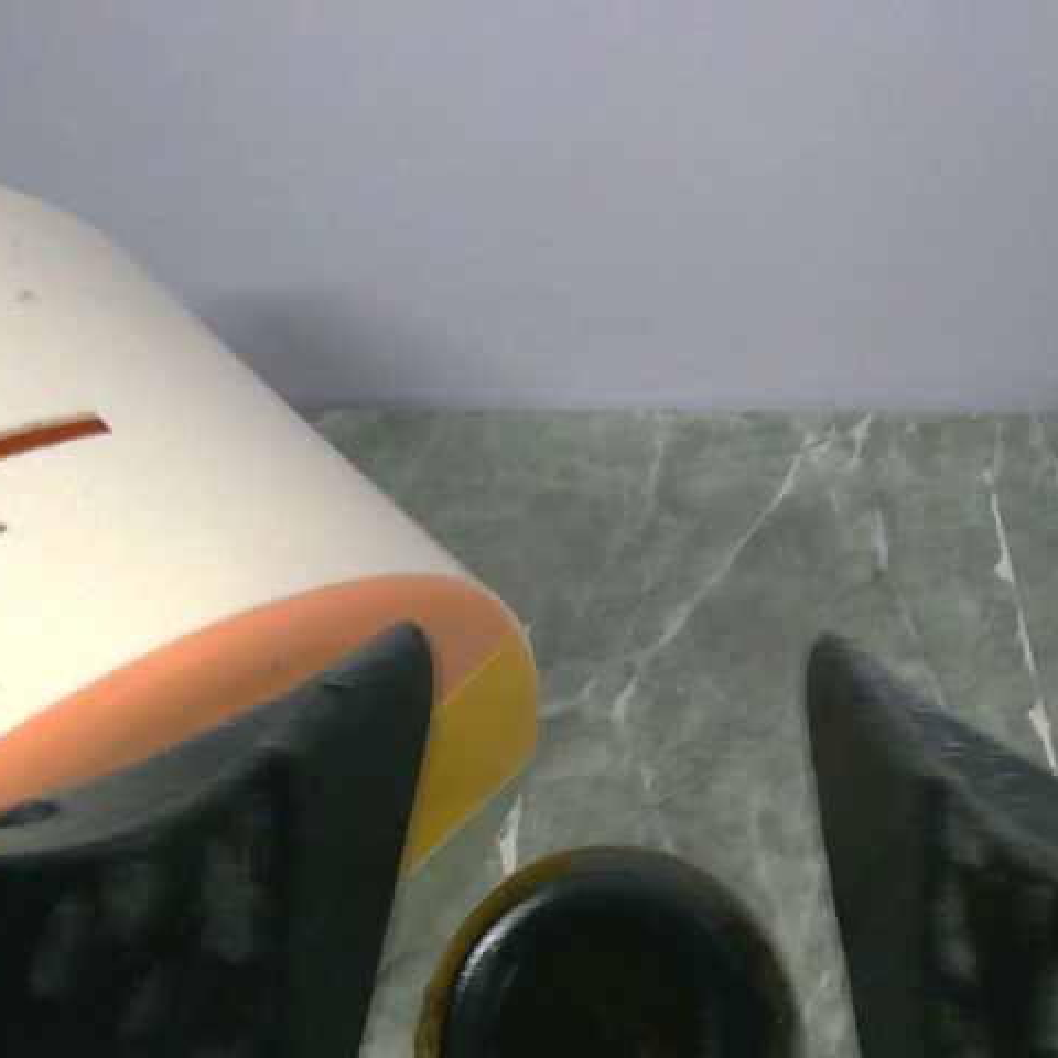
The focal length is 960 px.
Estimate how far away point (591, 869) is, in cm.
9.2
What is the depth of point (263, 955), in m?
0.086
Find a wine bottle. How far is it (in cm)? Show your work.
Location: (607, 970)
Opposite edges: (441, 952), (774, 952)
Size in pixels = 774 - 441 = 333 px
Actual size ≈ 3.2 cm
Depth = focal length · actual size / size in pixels = 960 · 3.2 / 333 = 9.2 cm
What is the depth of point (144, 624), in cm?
15.1
